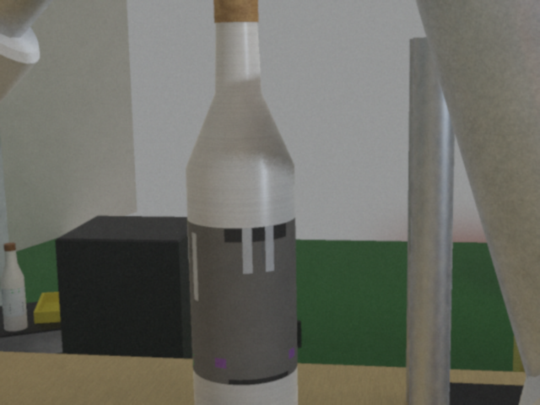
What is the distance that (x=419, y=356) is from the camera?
1.392 feet

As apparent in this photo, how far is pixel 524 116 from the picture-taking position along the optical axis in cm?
21.2

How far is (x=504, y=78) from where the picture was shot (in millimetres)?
213

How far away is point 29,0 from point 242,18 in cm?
24.2

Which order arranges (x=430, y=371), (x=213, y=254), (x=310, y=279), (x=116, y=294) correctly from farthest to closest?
(x=310, y=279) → (x=116, y=294) → (x=213, y=254) → (x=430, y=371)

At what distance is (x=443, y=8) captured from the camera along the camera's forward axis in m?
0.221

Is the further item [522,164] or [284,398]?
[284,398]

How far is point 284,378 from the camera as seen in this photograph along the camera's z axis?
0.594 meters

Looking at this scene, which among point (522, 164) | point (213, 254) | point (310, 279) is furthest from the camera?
point (310, 279)

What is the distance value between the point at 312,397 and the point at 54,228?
4.831m

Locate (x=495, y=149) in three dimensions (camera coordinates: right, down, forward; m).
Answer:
(0.058, -0.014, 0.219)

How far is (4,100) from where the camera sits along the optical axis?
189.88 inches

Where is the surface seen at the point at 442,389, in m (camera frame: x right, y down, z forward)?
(0.087, 0.094, 0.426)

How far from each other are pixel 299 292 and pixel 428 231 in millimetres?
3665

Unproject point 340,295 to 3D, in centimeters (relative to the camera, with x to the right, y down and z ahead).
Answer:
(33.1, 43.8, 398.5)

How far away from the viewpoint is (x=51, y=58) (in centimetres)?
516.9

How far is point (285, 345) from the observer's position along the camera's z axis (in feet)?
1.938

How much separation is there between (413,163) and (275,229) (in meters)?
0.175

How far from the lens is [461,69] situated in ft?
0.727

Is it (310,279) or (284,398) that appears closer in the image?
(284,398)

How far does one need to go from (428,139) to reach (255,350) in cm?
23.4

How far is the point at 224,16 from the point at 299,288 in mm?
3592

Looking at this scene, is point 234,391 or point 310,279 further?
point 310,279
